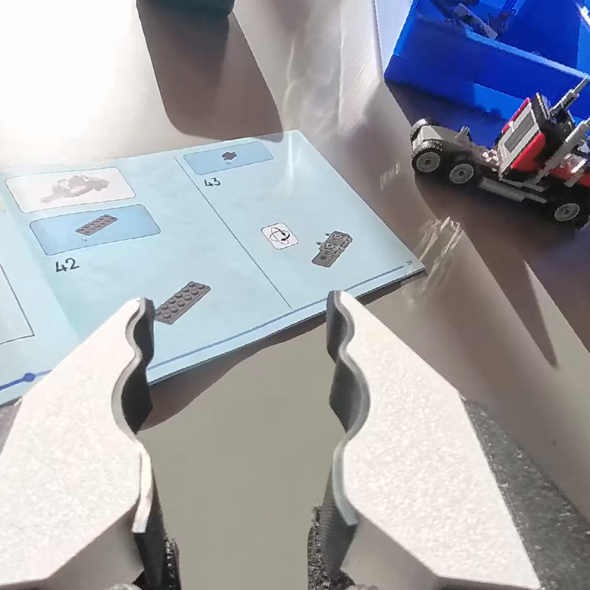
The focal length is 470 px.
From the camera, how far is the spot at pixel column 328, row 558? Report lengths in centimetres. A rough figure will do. about 16 cm
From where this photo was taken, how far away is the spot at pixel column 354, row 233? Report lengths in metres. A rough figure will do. about 0.28 m
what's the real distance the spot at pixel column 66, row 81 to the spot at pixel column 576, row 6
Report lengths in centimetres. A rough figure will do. about 50 cm
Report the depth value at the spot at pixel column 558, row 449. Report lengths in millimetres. about 228 mm
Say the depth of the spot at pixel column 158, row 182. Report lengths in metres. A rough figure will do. about 0.25 m
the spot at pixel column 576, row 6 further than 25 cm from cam yes
